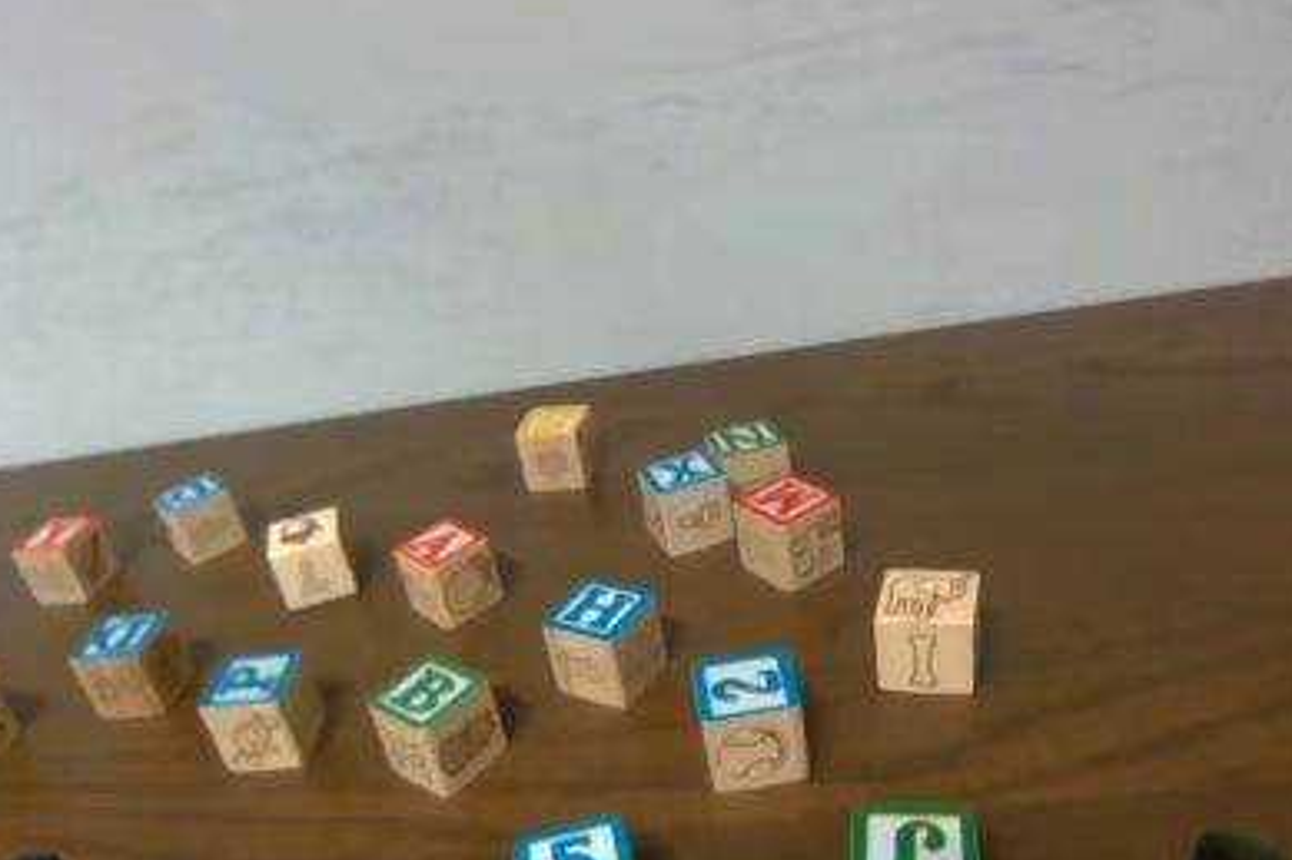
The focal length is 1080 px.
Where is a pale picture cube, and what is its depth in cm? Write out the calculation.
Position in the image: (928, 639)
Opposite edges: (926, 572), (926, 692)
Size in the image = 692 − 572 = 120 px
True size ≈ 3.9 cm
Distance = focal length × true size ÷ size in the image = 1080 × 3.9 ÷ 120 = 35.1 cm
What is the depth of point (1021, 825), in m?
0.299
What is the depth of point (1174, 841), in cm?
28.5
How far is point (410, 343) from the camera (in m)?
0.608
